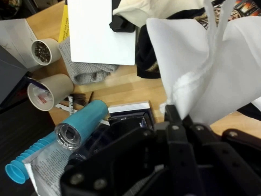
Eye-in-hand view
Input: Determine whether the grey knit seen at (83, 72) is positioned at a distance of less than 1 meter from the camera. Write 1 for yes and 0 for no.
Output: 1
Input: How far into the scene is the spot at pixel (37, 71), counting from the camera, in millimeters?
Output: 740
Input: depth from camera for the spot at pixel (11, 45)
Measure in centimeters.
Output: 59.8
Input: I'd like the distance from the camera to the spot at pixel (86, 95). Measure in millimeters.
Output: 695
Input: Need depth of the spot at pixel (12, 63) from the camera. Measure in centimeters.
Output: 54.7
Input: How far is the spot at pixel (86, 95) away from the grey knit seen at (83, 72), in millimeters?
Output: 103
